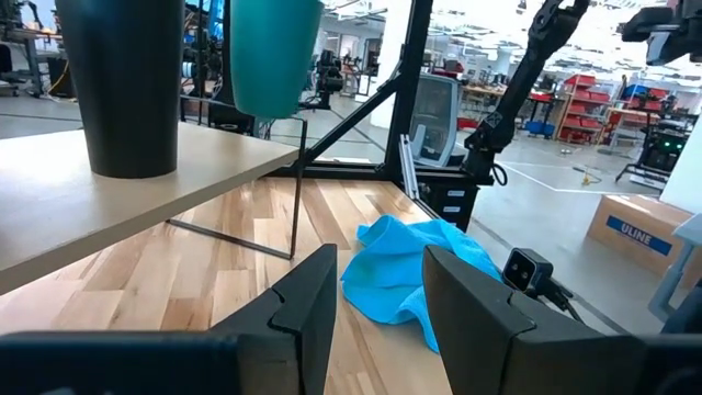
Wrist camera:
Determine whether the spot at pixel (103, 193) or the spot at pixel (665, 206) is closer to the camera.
The spot at pixel (103, 193), by the look of it.
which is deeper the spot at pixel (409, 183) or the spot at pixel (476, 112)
The spot at pixel (476, 112) lies farther out.
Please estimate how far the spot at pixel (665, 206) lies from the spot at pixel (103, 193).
Looks like 3.44 meters.
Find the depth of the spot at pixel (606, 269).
Roughly 2.31 meters.
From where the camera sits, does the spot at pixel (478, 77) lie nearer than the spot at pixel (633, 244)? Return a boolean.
False
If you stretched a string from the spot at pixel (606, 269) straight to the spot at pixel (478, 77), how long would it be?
It's about 3.33 meters.
